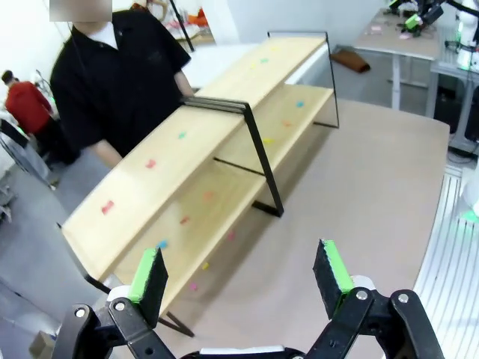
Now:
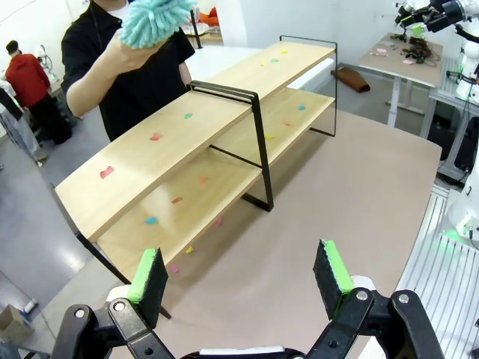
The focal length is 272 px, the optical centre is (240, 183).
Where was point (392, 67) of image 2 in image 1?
[389, 44]
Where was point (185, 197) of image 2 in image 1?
[193, 216]
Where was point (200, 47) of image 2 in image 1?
[193, 50]
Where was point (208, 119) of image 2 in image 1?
[201, 137]
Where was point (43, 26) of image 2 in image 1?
[34, 52]
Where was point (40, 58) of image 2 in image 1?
[37, 83]
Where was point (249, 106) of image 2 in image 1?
[242, 117]
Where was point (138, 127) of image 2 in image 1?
[134, 154]
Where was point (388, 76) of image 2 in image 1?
[386, 53]
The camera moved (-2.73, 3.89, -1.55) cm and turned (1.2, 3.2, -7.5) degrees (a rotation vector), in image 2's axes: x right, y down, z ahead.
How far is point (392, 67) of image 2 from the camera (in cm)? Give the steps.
In image 1: (389, 44)
Lens distortion: too large to triangulate
Estimated depth ≈ 156.5 cm
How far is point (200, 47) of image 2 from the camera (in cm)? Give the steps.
In image 1: (193, 50)
Lens distortion: too large to triangulate
Estimated depth ≈ 207.9 cm
